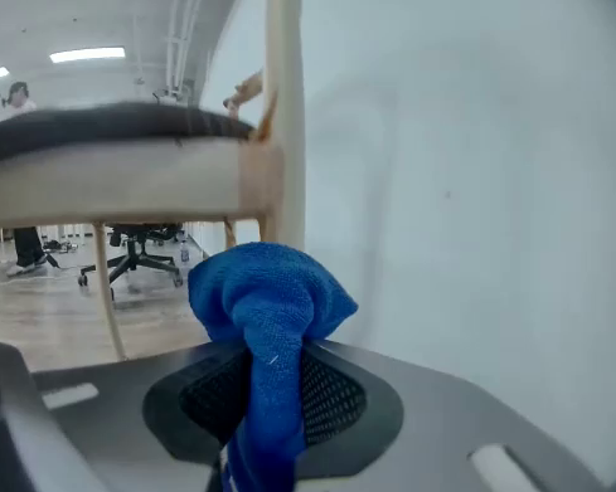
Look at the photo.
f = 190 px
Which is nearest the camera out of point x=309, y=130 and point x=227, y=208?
Point x=227, y=208.
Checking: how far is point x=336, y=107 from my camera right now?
Roughly 30.8 cm.
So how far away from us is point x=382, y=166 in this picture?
Roughly 25.6 cm.
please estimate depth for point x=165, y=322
Roughly 54.9 cm.
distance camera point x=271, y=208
Roughly 10.3 cm.
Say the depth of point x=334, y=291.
Roughly 10.7 cm.
